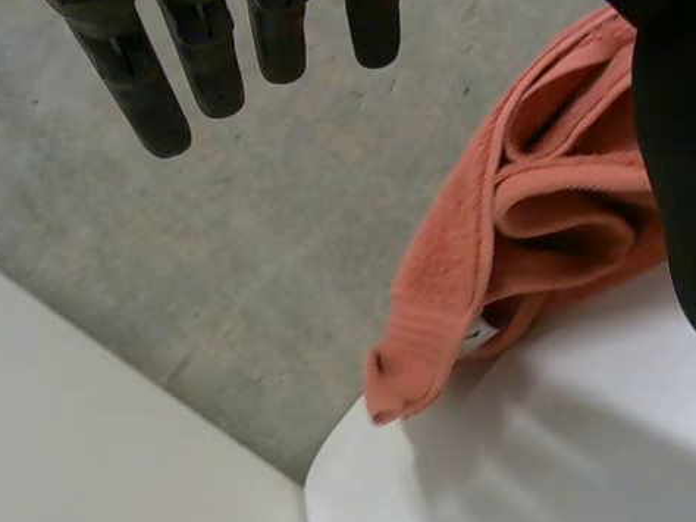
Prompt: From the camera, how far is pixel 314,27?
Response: 48.0 centimeters

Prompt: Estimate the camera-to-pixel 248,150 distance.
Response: 48.1 centimeters

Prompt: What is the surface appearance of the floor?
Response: The floor has a mottled, concrete-like appearance with small marks and scuffs.

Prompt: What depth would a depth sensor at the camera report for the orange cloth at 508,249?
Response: 26.7 centimeters

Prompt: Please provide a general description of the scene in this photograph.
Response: A crumpled orange towel lies partly over a smooth white surface with a curved edge, above a mottled grey floor. Black robotic fingers extend into view from the top, and another dark shape appears at the right edge. A plain pale surface occupies the lower left corner.

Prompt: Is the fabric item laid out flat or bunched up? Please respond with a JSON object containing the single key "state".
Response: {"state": "bunched up"}

